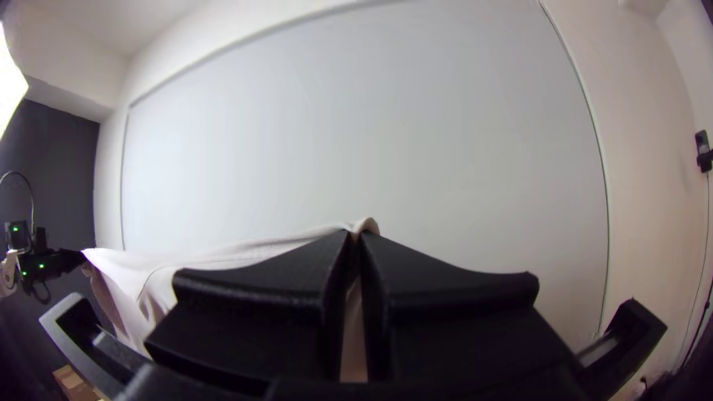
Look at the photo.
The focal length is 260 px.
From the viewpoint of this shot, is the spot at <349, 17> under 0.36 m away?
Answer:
No
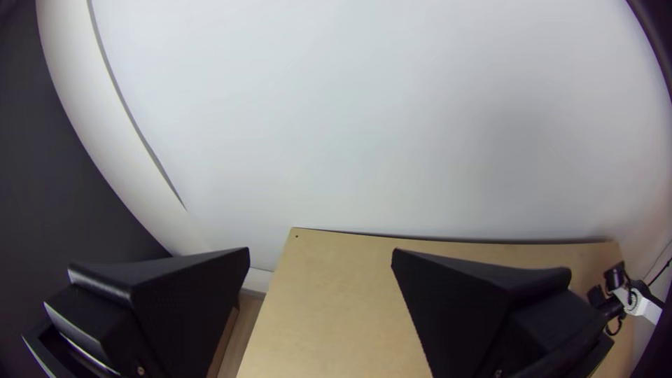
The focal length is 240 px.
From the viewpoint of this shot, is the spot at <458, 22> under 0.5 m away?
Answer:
Yes
